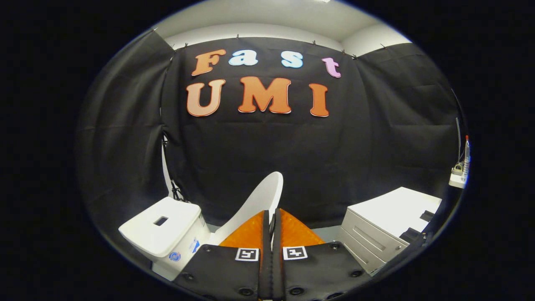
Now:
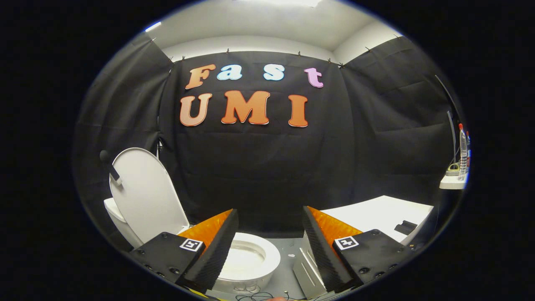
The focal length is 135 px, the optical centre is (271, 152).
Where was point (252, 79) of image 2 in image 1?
[269, 65]
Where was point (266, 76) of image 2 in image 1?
[284, 62]
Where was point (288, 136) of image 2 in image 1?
[310, 126]
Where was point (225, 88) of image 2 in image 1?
[239, 74]
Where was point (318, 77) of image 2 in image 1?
[336, 67]
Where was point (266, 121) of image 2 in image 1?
[289, 110]
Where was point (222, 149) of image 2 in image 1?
[239, 141]
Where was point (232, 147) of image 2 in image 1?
[251, 139]
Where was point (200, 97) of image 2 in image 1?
[211, 83]
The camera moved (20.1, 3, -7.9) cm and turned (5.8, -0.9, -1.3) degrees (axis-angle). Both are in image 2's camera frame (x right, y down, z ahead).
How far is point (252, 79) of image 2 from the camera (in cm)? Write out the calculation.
Match in image 1: (269, 65)
Lens distortion: too large to triangulate
Estimated depth ≈ 109.2 cm
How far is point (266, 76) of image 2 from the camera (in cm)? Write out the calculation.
Match in image 1: (284, 62)
Lens distortion: too large to triangulate
Estimated depth ≈ 109.7 cm
